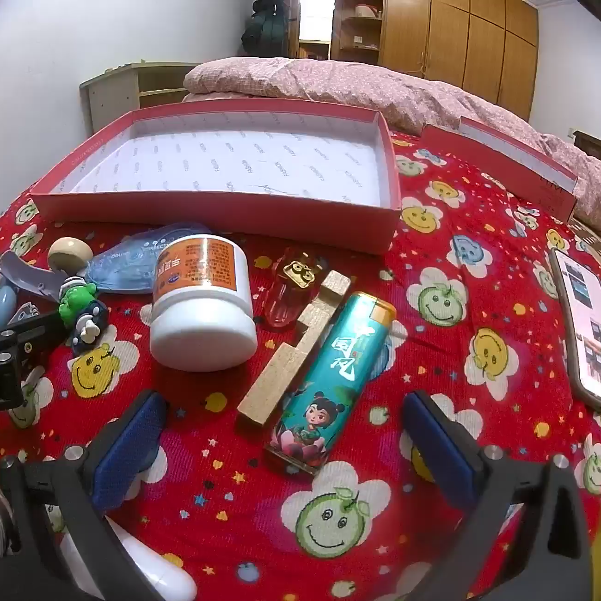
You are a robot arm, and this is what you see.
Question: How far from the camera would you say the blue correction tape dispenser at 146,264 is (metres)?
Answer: 0.135m

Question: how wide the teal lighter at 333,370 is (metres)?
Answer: 0.022m

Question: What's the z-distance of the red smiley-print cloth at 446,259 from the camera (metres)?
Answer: 0.154m

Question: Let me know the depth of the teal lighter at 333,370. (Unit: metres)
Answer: 0.107m

